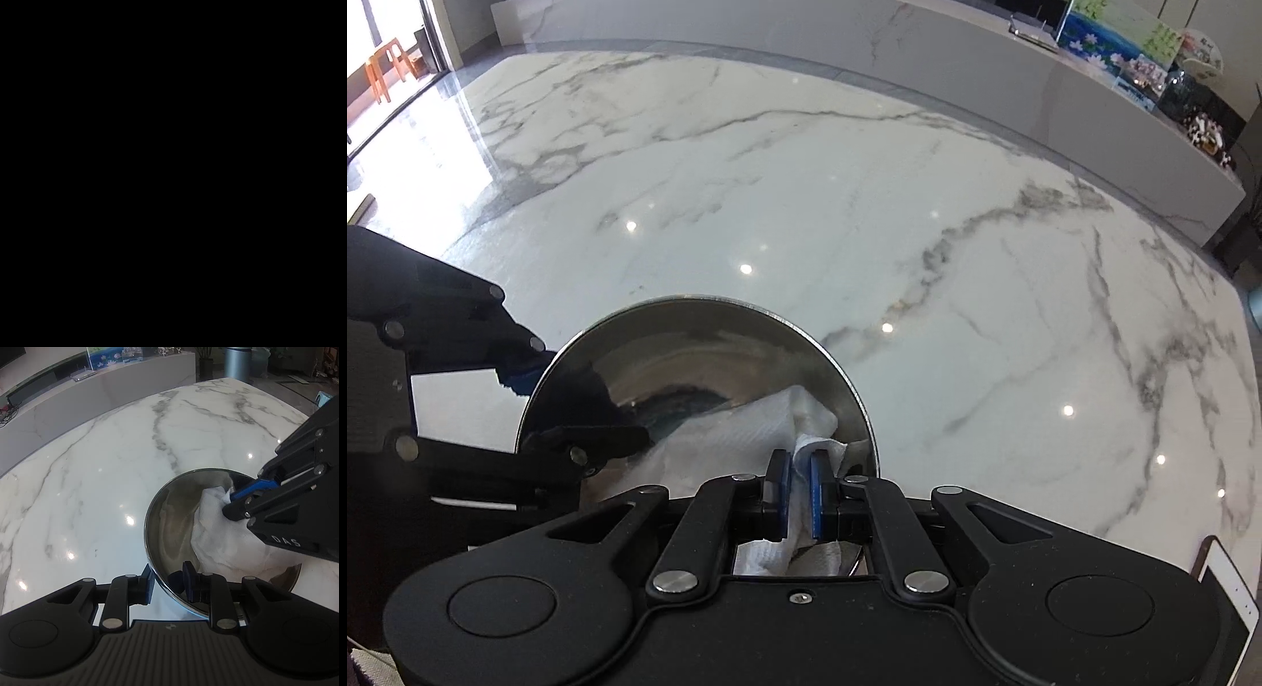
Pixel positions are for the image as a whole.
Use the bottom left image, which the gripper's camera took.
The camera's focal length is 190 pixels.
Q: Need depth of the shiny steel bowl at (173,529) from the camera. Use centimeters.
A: The shiny steel bowl at (173,529) has a depth from the camera of 17.0 centimeters.
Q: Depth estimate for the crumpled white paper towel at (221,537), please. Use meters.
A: Looking through the camera, the crumpled white paper towel at (221,537) is about 0.166 meters away.
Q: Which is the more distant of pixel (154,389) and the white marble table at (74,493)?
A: Of pixel (154,389) and the white marble table at (74,493), the one with the larger depth is pixel (154,389).
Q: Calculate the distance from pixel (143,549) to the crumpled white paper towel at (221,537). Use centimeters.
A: The vector from pixel (143,549) to the crumpled white paper towel at (221,537) has a length of 9.5 centimeters.
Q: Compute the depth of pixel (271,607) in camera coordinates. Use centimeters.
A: The estimated depth of pixel (271,607) from the camera is 6.3 centimeters.
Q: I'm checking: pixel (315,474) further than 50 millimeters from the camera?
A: yep
